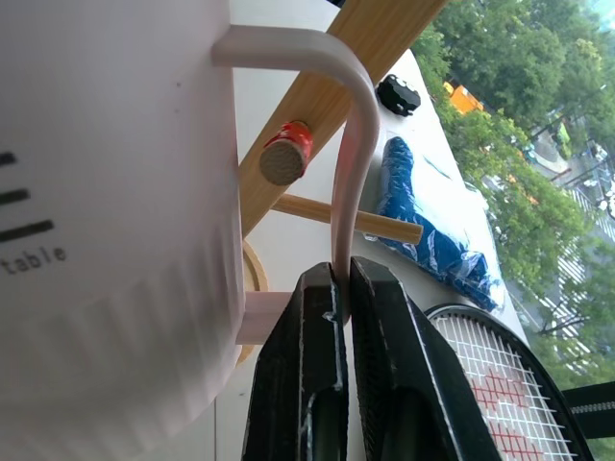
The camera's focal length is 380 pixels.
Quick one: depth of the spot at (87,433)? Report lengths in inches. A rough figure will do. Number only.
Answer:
3
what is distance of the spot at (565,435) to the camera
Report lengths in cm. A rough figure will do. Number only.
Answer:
33
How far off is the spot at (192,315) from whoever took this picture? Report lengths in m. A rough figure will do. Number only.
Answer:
0.09
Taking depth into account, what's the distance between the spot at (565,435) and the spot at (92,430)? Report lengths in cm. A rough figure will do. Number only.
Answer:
39
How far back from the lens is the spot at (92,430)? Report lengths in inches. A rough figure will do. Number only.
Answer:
3
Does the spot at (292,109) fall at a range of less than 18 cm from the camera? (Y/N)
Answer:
Y
